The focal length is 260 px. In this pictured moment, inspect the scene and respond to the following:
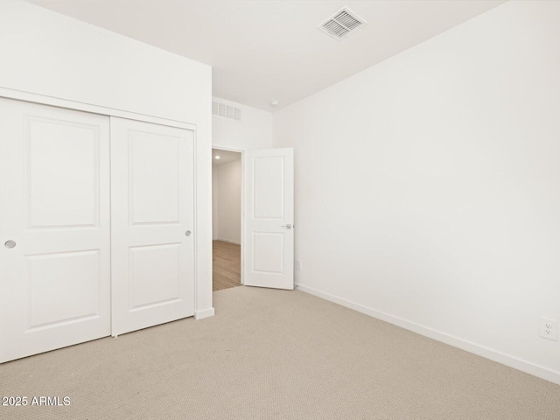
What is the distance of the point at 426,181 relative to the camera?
99.2 inches

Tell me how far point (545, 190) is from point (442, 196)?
0.68 metres

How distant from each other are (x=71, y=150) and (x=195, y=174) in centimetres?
108

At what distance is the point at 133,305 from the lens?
2.53m

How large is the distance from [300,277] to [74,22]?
3795mm

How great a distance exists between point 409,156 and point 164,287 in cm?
289

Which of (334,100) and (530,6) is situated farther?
(334,100)

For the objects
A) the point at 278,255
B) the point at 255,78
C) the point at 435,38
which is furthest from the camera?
the point at 278,255

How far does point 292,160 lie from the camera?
12.6ft

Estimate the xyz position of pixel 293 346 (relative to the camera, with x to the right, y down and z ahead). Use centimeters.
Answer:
(12, 121, 229)

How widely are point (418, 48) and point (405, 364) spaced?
2.90 metres

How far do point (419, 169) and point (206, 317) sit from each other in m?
2.76

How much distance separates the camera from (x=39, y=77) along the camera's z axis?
2064 mm

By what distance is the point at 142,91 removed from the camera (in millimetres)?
2518

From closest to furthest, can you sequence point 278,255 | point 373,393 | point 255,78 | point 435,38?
point 373,393 → point 435,38 → point 255,78 → point 278,255

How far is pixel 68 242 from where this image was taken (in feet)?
7.31

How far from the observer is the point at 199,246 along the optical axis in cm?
288

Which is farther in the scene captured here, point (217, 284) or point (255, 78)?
point (217, 284)

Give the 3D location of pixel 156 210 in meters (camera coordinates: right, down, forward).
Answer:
(-1.27, 0.00, 2.64)

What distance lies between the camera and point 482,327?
216 cm

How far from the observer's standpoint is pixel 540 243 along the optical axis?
1896mm

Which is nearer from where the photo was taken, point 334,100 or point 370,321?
point 370,321

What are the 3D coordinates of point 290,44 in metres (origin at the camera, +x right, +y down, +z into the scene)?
(0.10, -1.65, 2.54)
